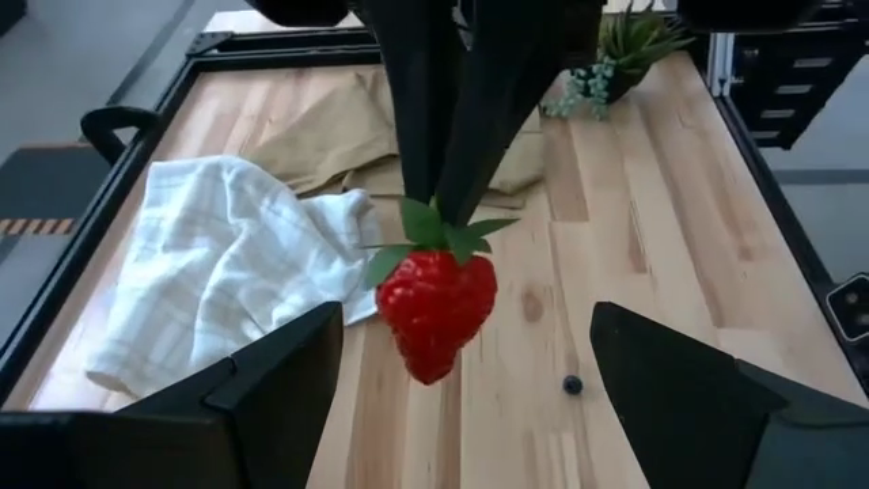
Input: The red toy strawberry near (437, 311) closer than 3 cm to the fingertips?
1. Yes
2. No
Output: 1.
